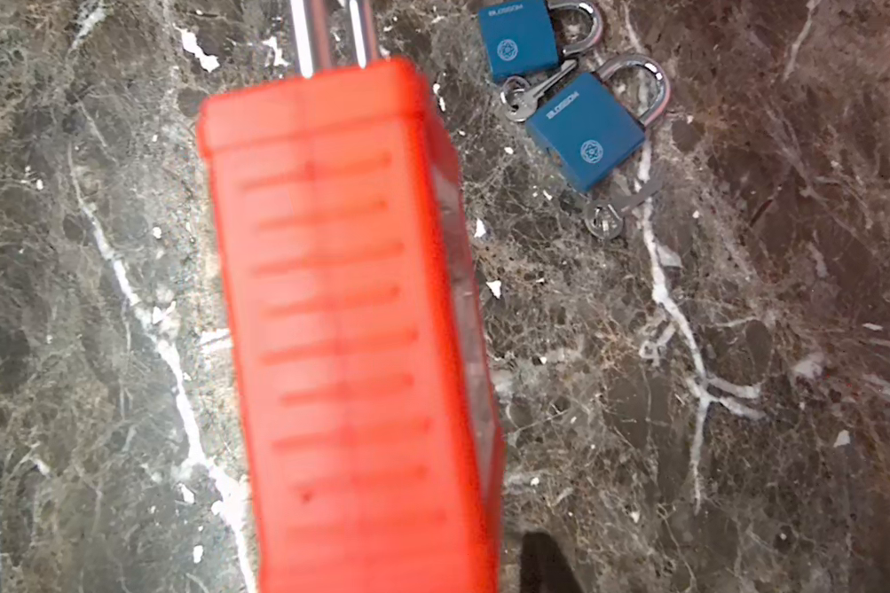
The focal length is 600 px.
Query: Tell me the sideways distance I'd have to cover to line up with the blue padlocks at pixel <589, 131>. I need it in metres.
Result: Maybe 0.070 m right.
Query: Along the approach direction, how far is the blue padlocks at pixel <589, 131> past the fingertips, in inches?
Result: Estimated 8.4 in.
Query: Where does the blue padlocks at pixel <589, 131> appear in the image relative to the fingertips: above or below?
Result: In the image, the blue padlocks at pixel <589, 131> is above the fingertips.
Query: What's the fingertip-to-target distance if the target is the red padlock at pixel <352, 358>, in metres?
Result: Looks like 0.059 m.
